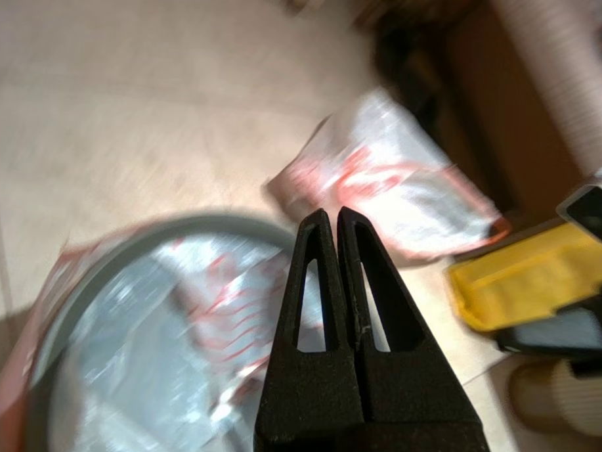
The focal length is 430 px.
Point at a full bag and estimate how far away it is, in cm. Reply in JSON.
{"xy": [394, 177], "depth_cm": 71.3}
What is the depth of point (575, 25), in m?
0.754
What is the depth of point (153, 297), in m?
0.291
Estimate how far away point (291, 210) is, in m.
0.732
